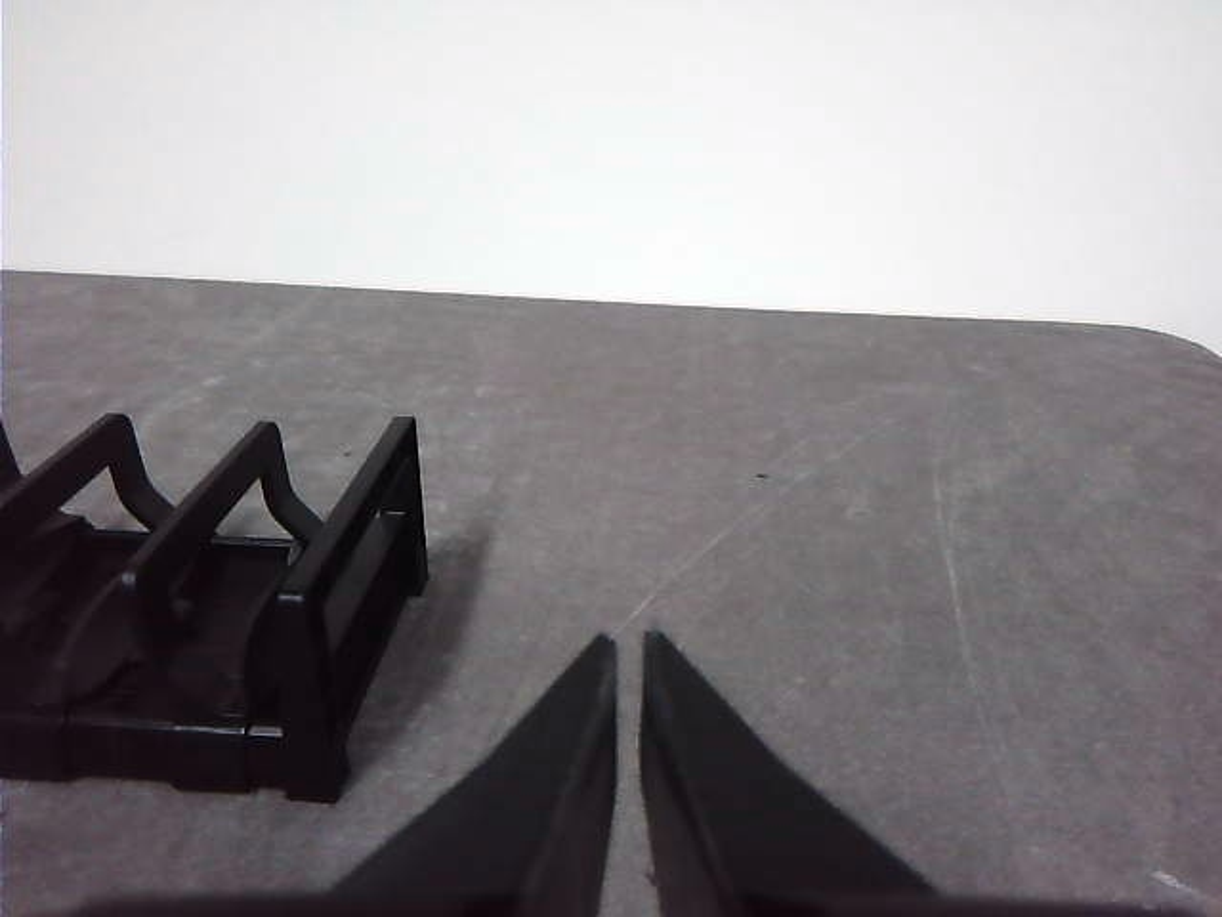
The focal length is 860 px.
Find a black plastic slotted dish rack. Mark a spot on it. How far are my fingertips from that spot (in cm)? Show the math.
Where the fingertips would meet: at (633, 662), depth ≈ 12.3 cm
Black plastic slotted dish rack: at (180, 654), depth ≈ 26.5 cm
Forward = object depth - fingertip depth = 26.5 - 12.3 = 14.2 cm
Right of the fingertips ≈ -13.7 cm
Down from the fingertips ≈ 3.1 cm
Straight-line distance = √(forward² + right² + down²) = √(14.2² + (-13.7)² + 3.1²) = 20.0 cm
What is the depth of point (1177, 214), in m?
0.696
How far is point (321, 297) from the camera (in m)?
0.710
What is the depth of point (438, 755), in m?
0.288
